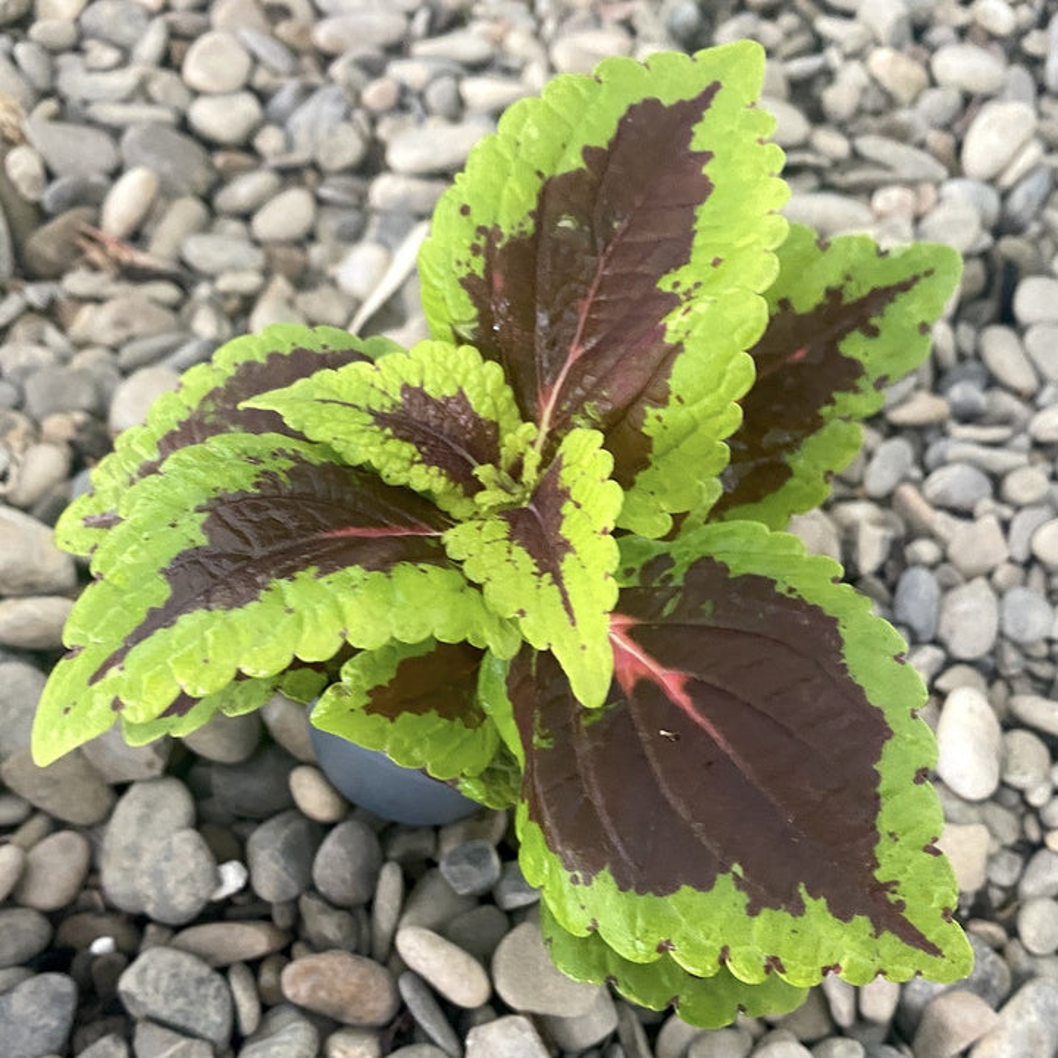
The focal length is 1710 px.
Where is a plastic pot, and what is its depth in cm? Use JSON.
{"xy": [387, 783], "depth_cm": 48.3}
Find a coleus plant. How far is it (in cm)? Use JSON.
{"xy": [570, 550], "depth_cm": 38.2}
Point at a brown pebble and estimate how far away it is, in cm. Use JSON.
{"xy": [341, 988], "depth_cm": 47.6}
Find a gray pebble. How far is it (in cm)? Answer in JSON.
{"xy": [140, 836], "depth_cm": 49.9}
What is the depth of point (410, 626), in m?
0.38
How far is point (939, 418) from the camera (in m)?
0.59
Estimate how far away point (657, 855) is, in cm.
39.1
